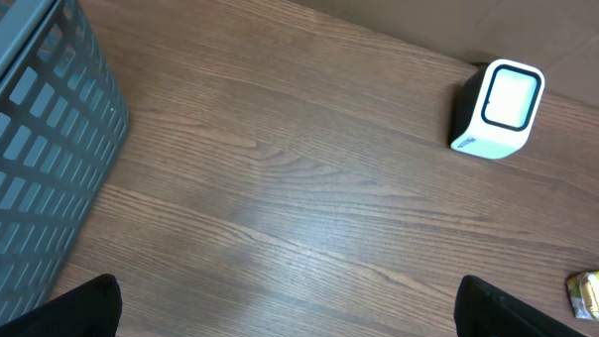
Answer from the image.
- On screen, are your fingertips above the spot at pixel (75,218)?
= no
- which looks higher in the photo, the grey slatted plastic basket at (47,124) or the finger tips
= the grey slatted plastic basket at (47,124)
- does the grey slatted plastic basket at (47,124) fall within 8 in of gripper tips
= no
